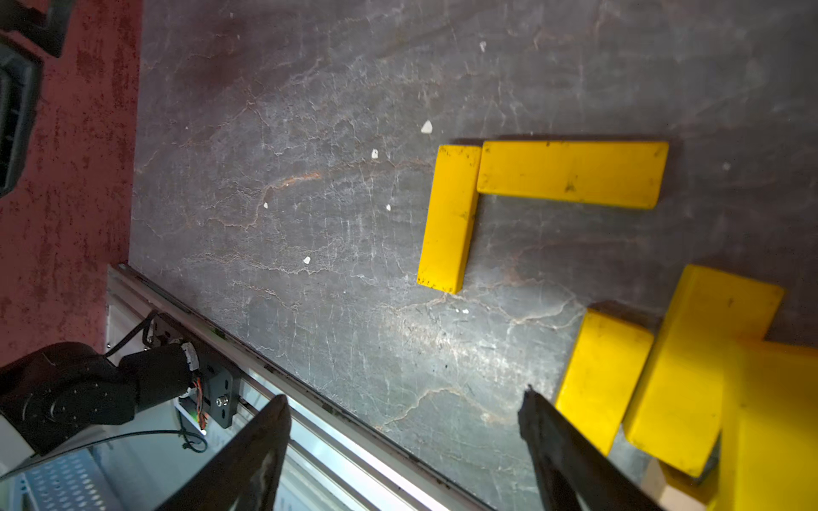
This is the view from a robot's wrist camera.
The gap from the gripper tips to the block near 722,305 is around 15.4 centimeters.
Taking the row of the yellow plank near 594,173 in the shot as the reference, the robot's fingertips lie below it.
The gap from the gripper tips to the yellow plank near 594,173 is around 14.7 centimeters.
